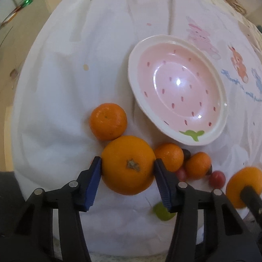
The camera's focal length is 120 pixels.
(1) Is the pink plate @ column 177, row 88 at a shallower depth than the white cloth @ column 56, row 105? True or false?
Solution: false
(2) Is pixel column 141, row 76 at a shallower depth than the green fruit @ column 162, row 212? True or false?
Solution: false
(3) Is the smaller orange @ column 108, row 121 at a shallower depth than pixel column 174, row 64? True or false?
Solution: true
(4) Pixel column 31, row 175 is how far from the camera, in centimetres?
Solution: ~11.8 cm
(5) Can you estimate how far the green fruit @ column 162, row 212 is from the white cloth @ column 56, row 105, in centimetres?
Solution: ~19.3 cm
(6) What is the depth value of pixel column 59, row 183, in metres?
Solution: ~0.125 m
